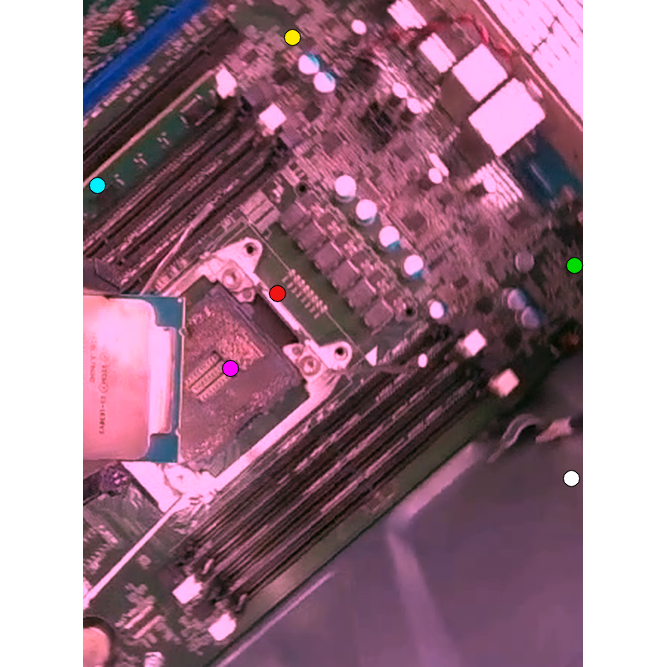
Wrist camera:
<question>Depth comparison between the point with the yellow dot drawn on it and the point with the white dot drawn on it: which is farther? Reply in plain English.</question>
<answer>The point with the yellow dot drawn on it is further away.</answer>
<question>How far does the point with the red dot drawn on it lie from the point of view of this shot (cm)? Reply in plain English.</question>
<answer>24.0 cm, roughly.</answer>
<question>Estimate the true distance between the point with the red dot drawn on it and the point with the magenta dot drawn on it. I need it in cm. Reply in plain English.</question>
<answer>Close to 3.6 cm.</answer>
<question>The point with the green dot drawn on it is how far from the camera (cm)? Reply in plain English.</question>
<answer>It's about 24.5 cm away.</answer>
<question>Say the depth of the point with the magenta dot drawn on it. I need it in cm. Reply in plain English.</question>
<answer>Roughly 23.9 cm from the viewpoint.</answer>
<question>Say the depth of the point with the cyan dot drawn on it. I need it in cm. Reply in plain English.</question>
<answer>It's 23.1 cm away.</answer>
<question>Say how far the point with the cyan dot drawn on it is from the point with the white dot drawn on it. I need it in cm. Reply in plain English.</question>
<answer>Approximately 20.2 cm.</answer>
